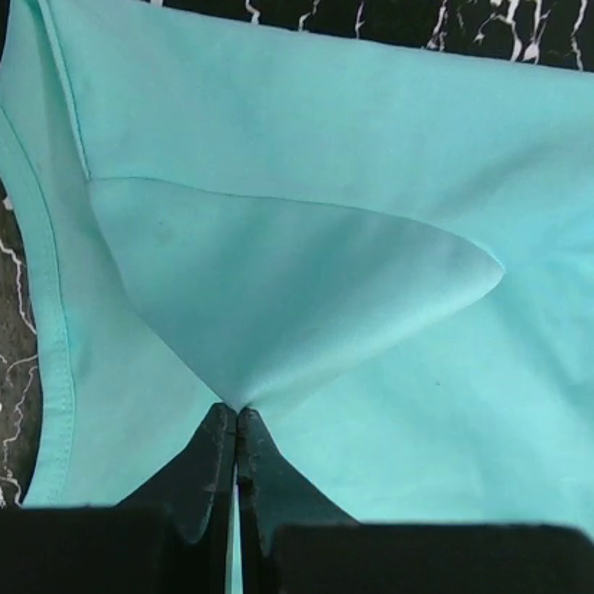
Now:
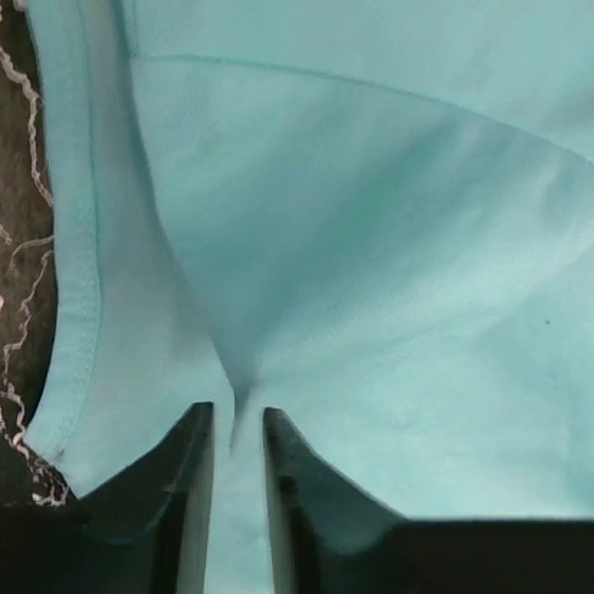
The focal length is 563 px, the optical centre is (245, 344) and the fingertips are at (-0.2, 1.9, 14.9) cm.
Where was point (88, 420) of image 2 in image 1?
[70, 490]
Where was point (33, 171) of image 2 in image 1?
[20, 312]
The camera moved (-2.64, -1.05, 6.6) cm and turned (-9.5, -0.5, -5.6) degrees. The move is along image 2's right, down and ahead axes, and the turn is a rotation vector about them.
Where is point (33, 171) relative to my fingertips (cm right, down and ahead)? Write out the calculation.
Same point in image 1: (20, 312)
Lens distortion: small
With the camera's turn undone = (20, 312) rotated by (9.5, 0.5, 5.6) degrees = (29, 195)
Shift in y = 195 - 171 = 24 px
Pixels from centre = 195 - 344 = -149 px
Depth = (focal length * move down - pixels from centre * move ahead) / shift = (563 * (-1.05) - (-149) * 6.6) / 24 = (-591.15 - (-983.4)) / 24 = 392.25 / 24 = 16.3 cm
Right of the camera = (x - centre x) * depth / focal length = (33 - 245) * 16.3 / 563 = -6.1 cm
Down from the camera = (y - centre y) * depth / focal length = (171 - 344) * 16.3 / 563 = -5.0 cm
From the fingertips = (right, down, depth) - fingertips = (-6.1, -5.0, 16.3) - (-0.2, 1.9, 14.9) = (-5.9, -6.9, 1.4) cm
Between the fingers? no
